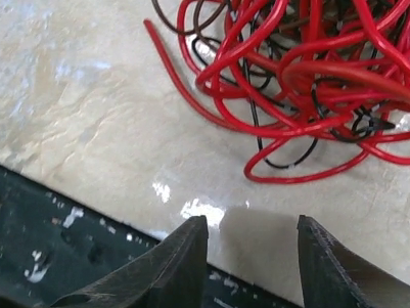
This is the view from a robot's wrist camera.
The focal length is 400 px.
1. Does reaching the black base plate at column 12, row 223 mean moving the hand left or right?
left
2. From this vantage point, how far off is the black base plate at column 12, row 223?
roughly 18.5 cm
